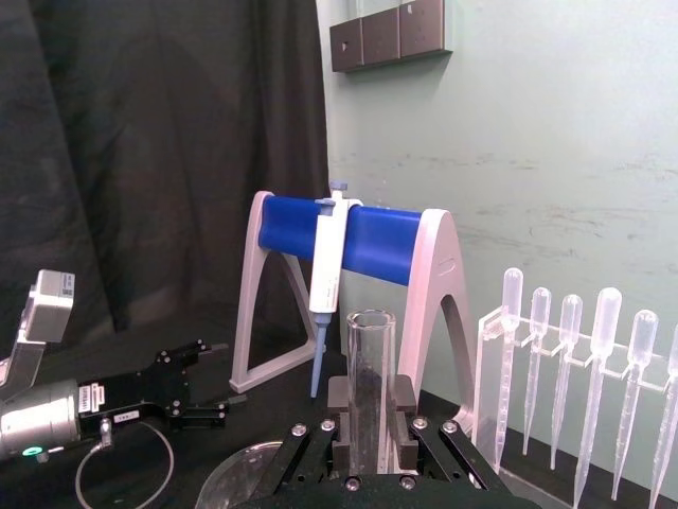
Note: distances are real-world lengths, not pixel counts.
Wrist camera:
### Work out how far the spot at 282,286 is from the spot at 184,59. Answer in a sentence.
The actual distance between the spot at 282,286 and the spot at 184,59 is close to 53.4 centimeters.

### Depth reading at the spot at 426,393? Answer in a sentence.
Measured from the camera, the spot at 426,393 is 57.5 centimeters away.

### Ranking the spot at 224,387 and the spot at 157,256 by distance from the camera, which comes out farther? Answer in a sentence.
Measured from the camera, the farther of the spot at 224,387 and the spot at 157,256 is the spot at 157,256.

### Say which is more distant from the camera: the spot at 599,164 or the spot at 282,286. Answer in a sentence.
From the camera's viewpoint, the farther of the spot at 599,164 and the spot at 282,286 is the spot at 282,286.

### Give the depth of the spot at 184,59 relative to the camera. Answer in a sentence.
In this image, the depth of the spot at 184,59 is roughly 77.0 centimeters.

### Could you estimate how far the spot at 650,221 is from the camera? Answer in a sentence.
From the viewpoint of this photo, the spot at 650,221 is 59.3 centimeters away.

### How far are the spot at 157,256 and the spot at 650,221 from each other? Answer in a sentence.
distance from the spot at 157,256 to the spot at 650,221 is roughly 84.6 centimeters

### Calculate the distance from the spot at 224,387 to the spot at 426,393. Reply in plain English.
Straight-line distance, the spot at 224,387 to the spot at 426,393: 29.5 centimeters.

